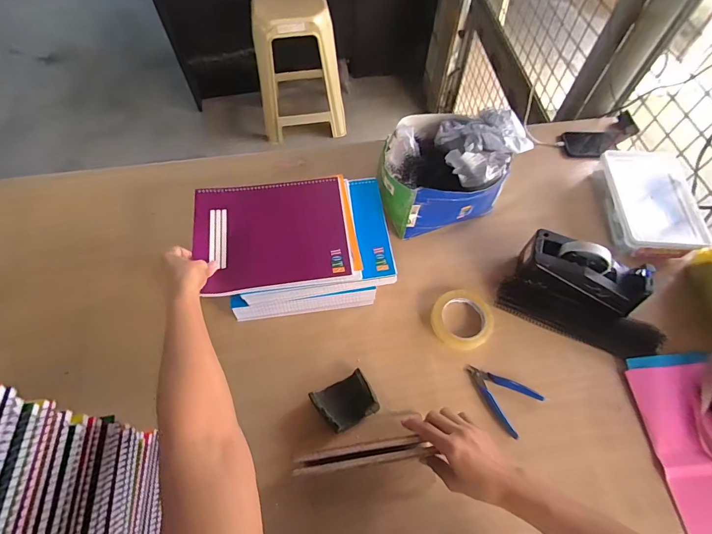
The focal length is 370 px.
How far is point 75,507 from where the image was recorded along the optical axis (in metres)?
0.331

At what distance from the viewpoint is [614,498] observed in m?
0.569

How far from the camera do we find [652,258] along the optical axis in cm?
77.4

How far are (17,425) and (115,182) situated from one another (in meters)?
0.808

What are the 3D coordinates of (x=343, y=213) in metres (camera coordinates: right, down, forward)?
(-0.022, -0.094, 0.648)

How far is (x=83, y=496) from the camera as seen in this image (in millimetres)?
340

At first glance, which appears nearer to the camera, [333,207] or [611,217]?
[333,207]

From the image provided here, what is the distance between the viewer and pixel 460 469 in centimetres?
45.0

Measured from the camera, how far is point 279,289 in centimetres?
60.5

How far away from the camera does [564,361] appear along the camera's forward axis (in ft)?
2.150

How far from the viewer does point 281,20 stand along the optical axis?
1.738 m

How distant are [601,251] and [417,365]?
366 millimetres

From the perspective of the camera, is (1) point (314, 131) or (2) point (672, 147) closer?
(2) point (672, 147)

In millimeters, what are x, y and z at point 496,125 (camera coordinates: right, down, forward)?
(254, -256, 672)

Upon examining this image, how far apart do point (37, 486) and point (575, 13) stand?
1.443 meters

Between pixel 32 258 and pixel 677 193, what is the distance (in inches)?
49.74

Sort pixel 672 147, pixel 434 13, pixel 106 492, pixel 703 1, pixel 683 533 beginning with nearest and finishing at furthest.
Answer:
1. pixel 106 492
2. pixel 683 533
3. pixel 703 1
4. pixel 672 147
5. pixel 434 13

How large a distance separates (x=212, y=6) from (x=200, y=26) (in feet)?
0.444

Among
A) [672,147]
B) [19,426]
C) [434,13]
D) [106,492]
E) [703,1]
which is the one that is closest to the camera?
[19,426]

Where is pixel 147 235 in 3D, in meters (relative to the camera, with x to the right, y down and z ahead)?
(-0.408, -0.062, 0.726)

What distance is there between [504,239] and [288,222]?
1.515ft

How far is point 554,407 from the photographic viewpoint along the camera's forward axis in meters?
0.623

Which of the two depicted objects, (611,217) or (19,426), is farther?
(611,217)
